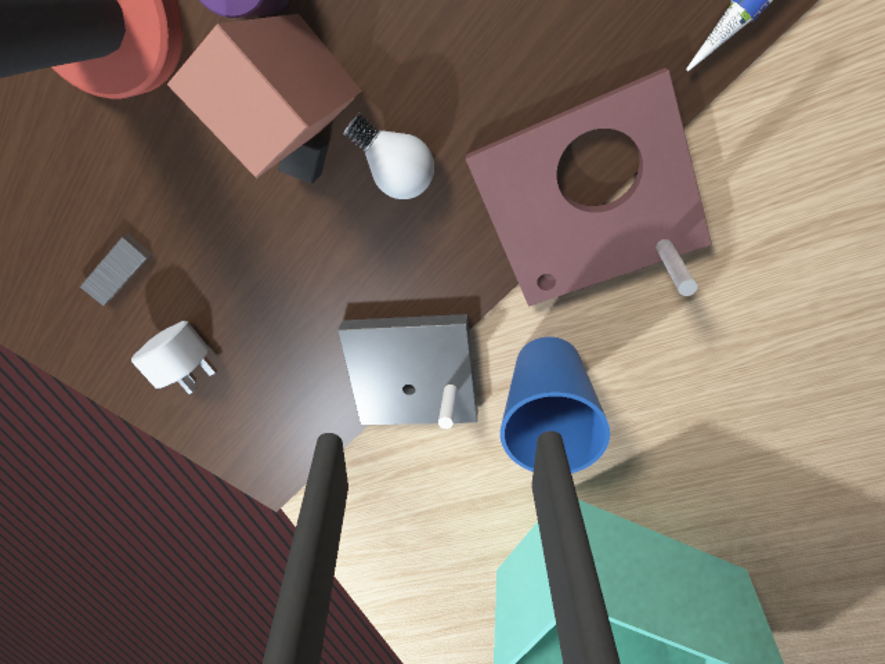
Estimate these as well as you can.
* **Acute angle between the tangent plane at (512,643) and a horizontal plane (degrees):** 90°
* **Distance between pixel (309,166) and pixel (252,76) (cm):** 10 centimetres
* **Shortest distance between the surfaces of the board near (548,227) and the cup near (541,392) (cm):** 3 centimetres
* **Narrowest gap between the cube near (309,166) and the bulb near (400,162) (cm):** 2 centimetres
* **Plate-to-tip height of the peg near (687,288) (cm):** 6 centimetres
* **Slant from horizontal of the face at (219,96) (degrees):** 0°
